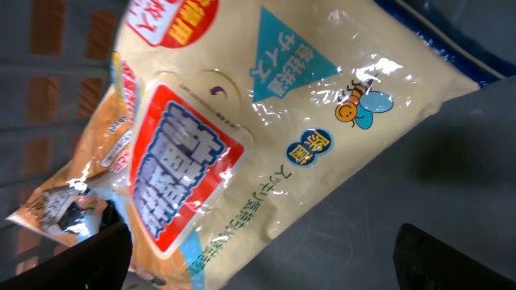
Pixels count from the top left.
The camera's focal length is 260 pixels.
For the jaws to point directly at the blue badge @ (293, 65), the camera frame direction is up.
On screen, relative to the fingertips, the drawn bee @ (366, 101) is higher.
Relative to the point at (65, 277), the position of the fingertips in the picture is higher.
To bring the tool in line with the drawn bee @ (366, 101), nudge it right.
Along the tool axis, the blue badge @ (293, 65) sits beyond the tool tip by 22 mm.
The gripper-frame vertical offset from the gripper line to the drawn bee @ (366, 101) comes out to 46 mm up.
